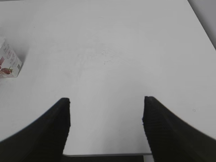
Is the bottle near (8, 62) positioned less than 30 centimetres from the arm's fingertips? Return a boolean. False
